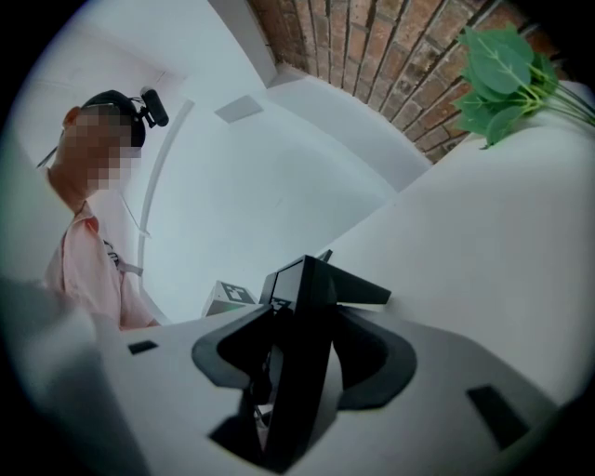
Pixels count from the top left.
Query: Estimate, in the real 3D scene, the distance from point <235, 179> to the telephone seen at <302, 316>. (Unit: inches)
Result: 33.0 in
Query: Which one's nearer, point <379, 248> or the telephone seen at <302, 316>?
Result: The telephone seen at <302, 316>
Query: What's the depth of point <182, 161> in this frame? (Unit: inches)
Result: 30.2 in
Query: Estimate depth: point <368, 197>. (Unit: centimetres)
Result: 61.7 cm
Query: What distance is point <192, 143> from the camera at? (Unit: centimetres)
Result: 72.8 cm
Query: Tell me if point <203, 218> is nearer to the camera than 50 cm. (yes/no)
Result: No
